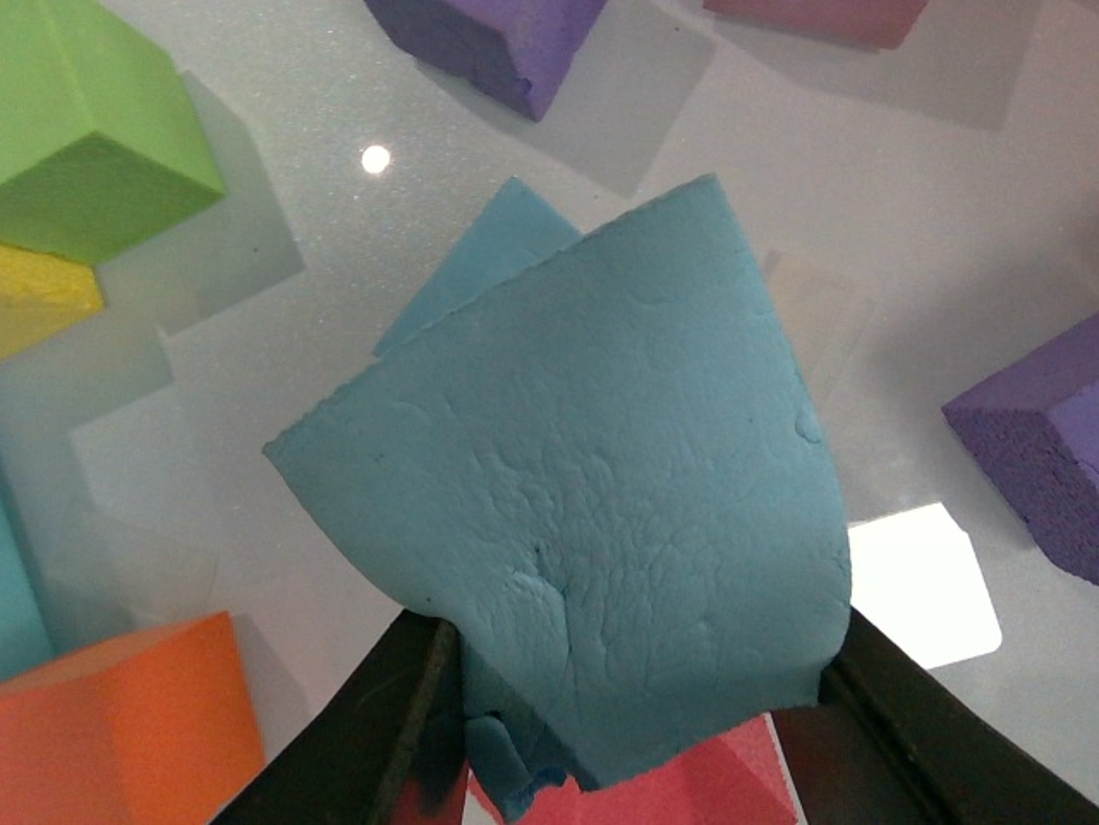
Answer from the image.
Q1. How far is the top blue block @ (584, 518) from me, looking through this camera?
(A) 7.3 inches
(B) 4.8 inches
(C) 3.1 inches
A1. (C)

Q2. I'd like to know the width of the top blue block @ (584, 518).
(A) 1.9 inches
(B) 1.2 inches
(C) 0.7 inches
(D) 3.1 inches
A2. (A)

